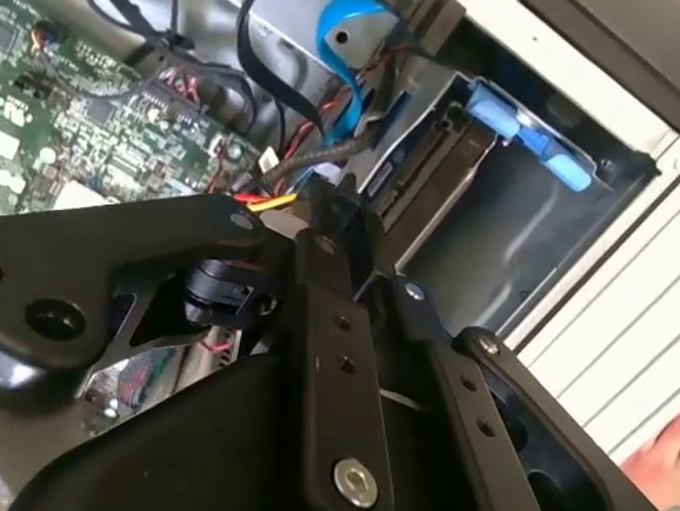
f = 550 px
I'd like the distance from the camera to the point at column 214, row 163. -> 30.3 cm
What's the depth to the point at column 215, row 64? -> 27.8 cm
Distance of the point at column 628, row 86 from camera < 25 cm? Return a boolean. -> true
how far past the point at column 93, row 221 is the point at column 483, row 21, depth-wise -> 5.6 cm
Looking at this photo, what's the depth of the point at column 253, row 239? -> 10.6 cm
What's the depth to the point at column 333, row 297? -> 9.8 cm
